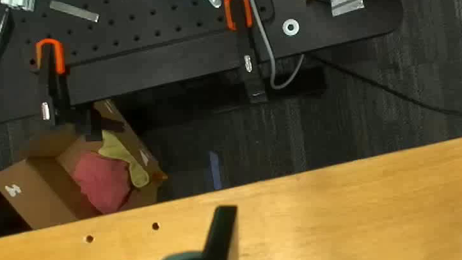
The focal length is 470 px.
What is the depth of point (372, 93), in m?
1.290
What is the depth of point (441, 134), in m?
1.287
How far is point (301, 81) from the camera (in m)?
1.294
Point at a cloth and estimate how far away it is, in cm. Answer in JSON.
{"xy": [100, 172], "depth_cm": 109.0}
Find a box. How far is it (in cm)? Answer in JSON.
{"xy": [34, 183], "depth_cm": 98.6}
